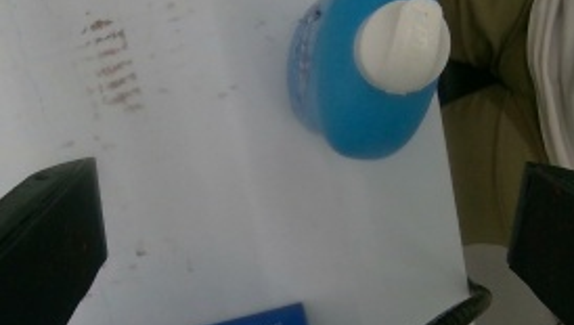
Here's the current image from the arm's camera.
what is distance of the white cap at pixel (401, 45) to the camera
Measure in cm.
15.7 centimeters.

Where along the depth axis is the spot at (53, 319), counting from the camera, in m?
0.074 meters.

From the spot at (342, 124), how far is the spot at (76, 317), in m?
0.297 meters.

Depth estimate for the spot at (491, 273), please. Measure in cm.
111.7 centimeters.

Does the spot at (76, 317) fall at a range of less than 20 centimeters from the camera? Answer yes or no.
No.

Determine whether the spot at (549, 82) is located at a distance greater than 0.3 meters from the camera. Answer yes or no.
Yes.

